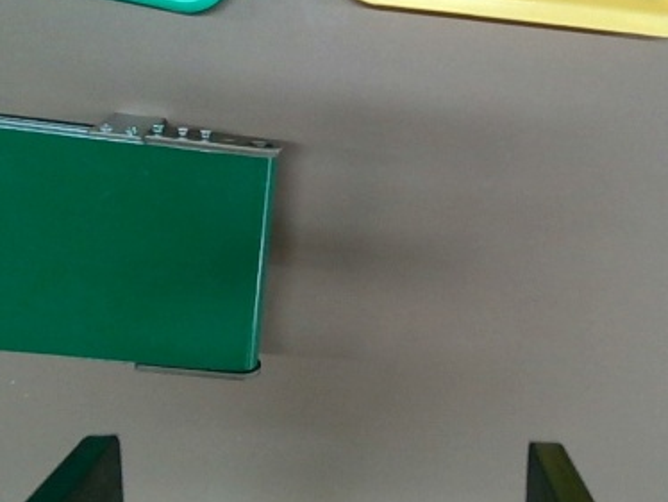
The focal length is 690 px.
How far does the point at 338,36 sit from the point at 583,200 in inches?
8.52

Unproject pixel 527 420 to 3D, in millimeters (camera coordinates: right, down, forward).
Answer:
(161, 140, 572)

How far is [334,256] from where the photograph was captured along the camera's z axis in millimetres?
519

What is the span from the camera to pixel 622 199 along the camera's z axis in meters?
0.503

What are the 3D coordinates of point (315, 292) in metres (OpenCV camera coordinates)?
(-0.014, 0.030, 0.530)

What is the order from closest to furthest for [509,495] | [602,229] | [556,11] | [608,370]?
[556,11] → [602,229] → [608,370] → [509,495]

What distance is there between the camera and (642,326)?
540mm

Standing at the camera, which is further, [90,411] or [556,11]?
[90,411]

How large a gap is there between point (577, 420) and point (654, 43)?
12.09 inches

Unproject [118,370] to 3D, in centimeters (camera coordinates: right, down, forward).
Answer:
(-16.7, 9.2, 55.5)

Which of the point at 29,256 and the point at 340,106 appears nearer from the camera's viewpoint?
the point at 29,256

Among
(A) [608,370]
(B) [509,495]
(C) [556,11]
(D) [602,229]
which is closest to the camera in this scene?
(C) [556,11]

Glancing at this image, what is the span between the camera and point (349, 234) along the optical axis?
0.513 meters

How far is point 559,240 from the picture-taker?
0.515 m

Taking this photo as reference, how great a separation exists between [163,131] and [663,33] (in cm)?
33.3

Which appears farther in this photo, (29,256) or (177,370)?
(177,370)

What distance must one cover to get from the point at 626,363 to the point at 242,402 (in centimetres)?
31.1

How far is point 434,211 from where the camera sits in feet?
1.662

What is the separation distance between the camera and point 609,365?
55.3 centimetres

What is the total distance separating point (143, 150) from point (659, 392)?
0.446m

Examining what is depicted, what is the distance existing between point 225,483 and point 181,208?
269mm

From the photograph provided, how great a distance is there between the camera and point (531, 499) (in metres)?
0.145

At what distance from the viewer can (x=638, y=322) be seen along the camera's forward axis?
1.770 ft
